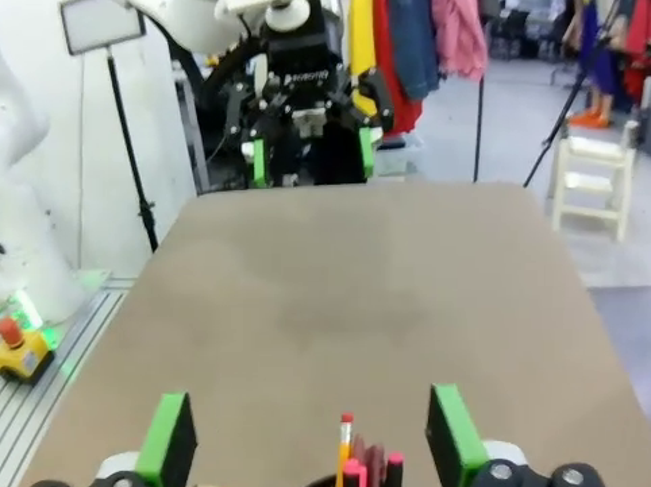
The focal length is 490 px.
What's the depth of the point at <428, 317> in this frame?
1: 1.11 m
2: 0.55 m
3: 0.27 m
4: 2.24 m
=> 2
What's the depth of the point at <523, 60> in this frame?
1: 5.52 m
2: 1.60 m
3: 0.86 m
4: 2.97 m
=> 1
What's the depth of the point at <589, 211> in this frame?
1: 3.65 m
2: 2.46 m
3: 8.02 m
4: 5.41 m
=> 2
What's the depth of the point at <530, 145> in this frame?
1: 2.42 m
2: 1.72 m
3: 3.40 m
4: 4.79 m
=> 3
